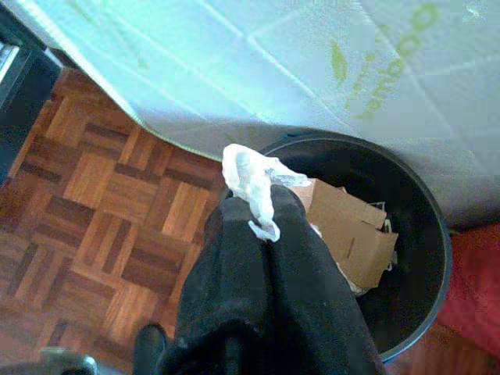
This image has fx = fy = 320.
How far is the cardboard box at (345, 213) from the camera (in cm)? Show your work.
Real size ≈ 16.0 cm
Edges: (325, 182), (382, 271)
Size in the image = √((382 - 325)² + (271 - 182)²) = 106 px
Distance from the camera = focal length · real size / size in the image = 320 · 16.0 / 106 = 48.3 cm
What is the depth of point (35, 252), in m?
0.760
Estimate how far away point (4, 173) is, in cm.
80.7
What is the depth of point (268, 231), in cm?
6.8
